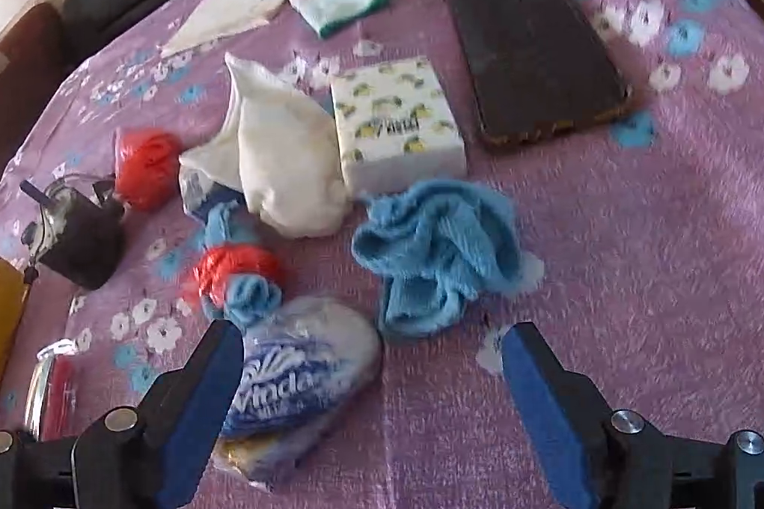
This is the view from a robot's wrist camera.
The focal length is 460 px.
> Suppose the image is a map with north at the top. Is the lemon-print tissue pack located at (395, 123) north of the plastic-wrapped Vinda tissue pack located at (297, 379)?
yes
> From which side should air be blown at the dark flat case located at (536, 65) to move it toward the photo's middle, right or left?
right
